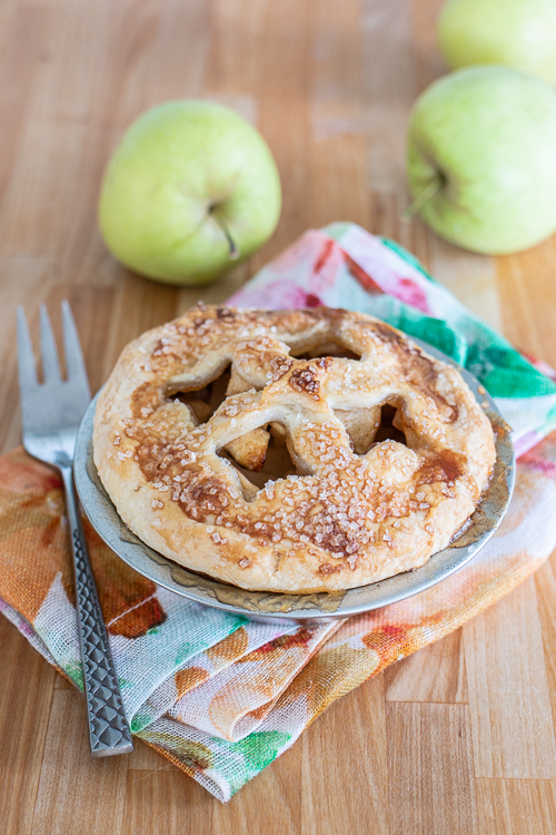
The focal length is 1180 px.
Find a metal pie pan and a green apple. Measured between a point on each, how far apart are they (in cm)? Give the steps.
Metal pie pan: pixel (320, 599), depth: about 33.4 cm
Green apple: pixel (188, 194), depth: about 46.2 cm
Gap in the image plane: about 14.6 cm
Depth gap = 46.2 - 33.4 = 12.8 cm
Distance = sqrt(gap in the image plane^2 + depth gap^2) = sqrt(14.6^2 + 12.8^2) = 19.4 cm
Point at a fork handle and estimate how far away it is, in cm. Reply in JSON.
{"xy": [95, 647], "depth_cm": 35.2}
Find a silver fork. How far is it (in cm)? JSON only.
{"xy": [58, 452], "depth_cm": 40.9}
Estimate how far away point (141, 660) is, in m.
0.35
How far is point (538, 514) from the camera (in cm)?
39.5
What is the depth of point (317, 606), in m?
0.33
